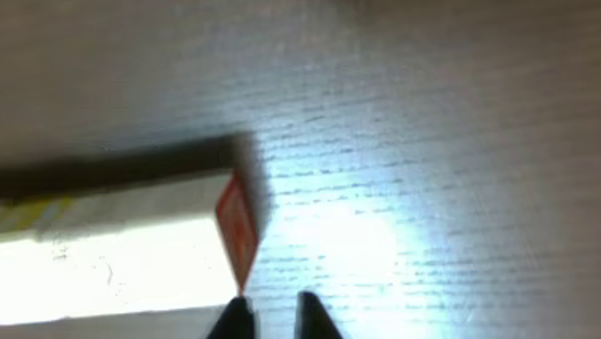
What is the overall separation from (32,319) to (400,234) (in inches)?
4.91

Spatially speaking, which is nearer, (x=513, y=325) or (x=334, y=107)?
(x=334, y=107)

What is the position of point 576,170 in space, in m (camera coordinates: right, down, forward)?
(0.080, 0.000, 0.157)

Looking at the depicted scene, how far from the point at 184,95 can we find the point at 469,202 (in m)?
0.10

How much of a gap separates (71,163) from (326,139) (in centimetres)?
9.1

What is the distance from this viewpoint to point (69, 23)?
157mm

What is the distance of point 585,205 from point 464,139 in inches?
1.64

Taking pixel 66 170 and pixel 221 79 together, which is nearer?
pixel 221 79

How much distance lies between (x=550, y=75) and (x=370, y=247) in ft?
0.25

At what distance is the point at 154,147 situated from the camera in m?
0.17

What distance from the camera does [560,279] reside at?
172 mm

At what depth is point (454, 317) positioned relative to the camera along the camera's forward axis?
0.602ft

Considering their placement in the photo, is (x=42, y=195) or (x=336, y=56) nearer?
(x=336, y=56)

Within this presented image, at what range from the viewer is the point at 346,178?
16.7 cm

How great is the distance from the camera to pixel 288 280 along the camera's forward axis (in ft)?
0.61

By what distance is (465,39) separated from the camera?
0.477ft

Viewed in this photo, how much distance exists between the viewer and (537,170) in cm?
15.8

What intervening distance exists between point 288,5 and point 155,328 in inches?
5.29

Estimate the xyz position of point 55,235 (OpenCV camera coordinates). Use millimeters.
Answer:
(-76, 21, 156)

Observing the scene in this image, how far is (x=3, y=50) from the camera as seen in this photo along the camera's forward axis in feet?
0.54

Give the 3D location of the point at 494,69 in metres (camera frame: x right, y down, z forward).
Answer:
(0.054, -0.028, 0.148)
